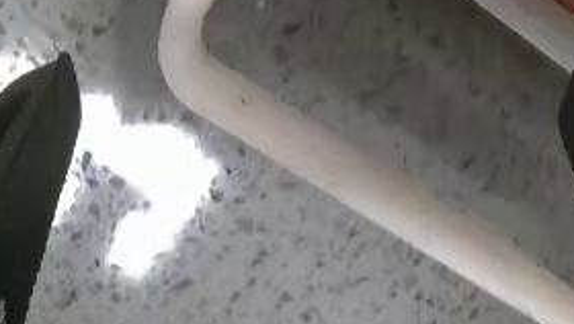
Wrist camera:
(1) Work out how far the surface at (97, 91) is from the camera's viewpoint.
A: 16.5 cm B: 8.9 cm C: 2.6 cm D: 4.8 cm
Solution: A
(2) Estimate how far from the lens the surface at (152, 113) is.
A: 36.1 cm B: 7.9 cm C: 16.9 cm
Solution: C
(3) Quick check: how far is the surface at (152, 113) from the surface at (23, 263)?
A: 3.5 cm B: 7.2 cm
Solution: B
